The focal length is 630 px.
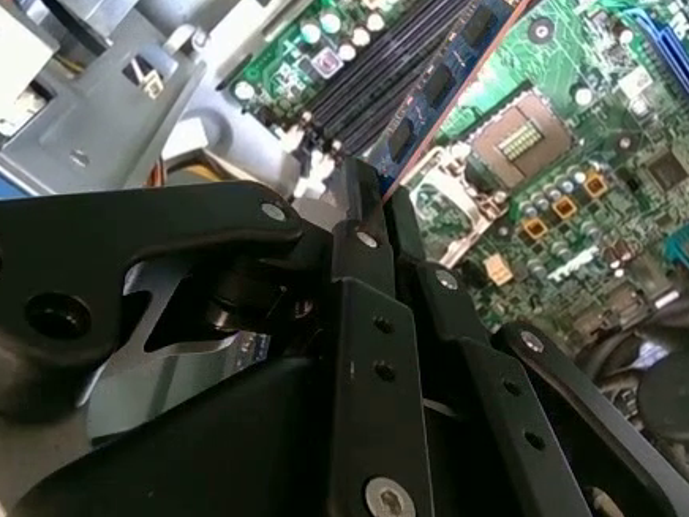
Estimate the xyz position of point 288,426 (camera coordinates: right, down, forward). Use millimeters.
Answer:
(-7, 20, 77)

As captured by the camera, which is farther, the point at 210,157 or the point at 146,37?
the point at 210,157

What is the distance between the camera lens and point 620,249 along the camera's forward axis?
341 millimetres

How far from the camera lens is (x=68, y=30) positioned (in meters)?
0.26

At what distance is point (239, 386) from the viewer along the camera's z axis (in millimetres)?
79

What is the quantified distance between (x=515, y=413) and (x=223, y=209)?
0.06 metres

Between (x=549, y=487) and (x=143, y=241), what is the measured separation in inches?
2.38

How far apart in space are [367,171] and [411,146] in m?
0.01

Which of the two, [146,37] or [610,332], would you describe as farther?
[610,332]

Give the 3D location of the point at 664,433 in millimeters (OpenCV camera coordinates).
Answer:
(135, 74, 268)

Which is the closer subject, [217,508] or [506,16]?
[217,508]

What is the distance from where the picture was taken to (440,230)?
0.33 m

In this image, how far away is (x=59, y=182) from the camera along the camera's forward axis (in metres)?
0.17

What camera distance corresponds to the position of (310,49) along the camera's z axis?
27.8 centimetres

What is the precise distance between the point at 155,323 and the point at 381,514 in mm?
51

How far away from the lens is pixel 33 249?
0.07 metres

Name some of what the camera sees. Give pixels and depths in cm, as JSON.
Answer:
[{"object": "ram", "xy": [455, 68], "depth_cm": 13.8}]

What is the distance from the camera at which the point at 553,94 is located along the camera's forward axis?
29.3 centimetres
